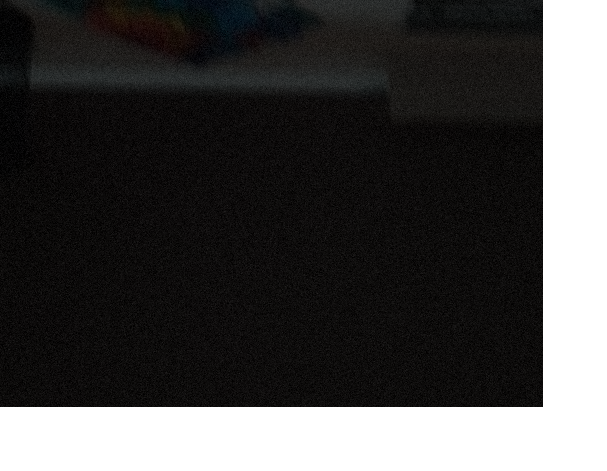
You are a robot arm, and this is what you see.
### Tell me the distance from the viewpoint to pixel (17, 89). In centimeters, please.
Around 65.7 cm.

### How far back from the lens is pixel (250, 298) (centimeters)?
Around 70.8 cm.

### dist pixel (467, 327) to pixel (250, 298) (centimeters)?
Around 16.0 cm.

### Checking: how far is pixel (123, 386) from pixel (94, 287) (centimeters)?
Around 7.3 cm.

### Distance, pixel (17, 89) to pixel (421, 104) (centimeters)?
Around 29.3 cm.

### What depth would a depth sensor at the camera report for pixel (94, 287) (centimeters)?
Around 70.2 cm.

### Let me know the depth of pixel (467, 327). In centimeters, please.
Around 71.4 cm.

